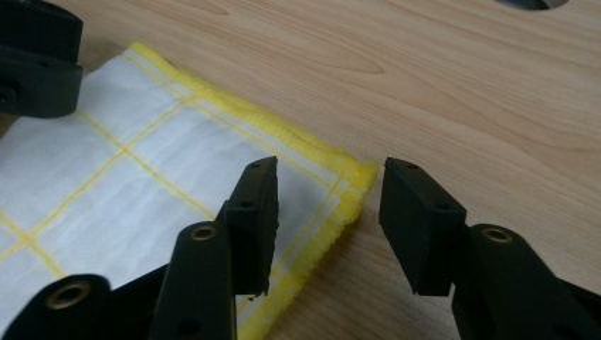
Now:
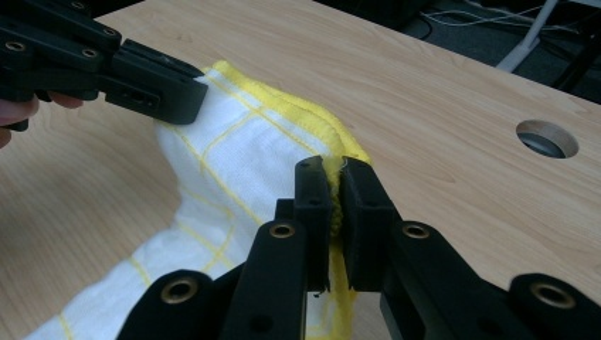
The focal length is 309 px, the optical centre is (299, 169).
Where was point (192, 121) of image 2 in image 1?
moved
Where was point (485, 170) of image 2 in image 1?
[431, 47]
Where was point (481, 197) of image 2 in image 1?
[425, 90]
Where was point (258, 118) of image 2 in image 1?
moved
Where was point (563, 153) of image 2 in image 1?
[545, 3]
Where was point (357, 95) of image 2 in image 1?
out of view
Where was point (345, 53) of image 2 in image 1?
out of view
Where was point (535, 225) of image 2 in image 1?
[509, 121]
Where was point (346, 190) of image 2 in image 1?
on the gripper
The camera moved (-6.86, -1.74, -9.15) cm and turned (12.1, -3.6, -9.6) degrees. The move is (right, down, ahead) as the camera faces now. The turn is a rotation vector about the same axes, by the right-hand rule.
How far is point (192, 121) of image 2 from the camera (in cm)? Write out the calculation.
Match in image 1: it moved, so can't triangulate
Depth by eye: about 14.0 cm
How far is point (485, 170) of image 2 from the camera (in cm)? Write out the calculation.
Match in image 1: (431, 47)
Lens distortion: small
Without the rotation = (431, 47) rotated by (-12.1, 3.6, 9.6) degrees = (460, 139)
Shift in y = 139 - 170 = -31 px
Pixels from centre = 139 - 169 = -30 px
Depth = (focal length * move down - pixels from centre * move ahead) / shift = (309 * (-1.74) - (-30) * (-9.15)) / (-31) = (-537.66 - 274.5) / (-31) = -812.16 / (-31) = 26.2 cm
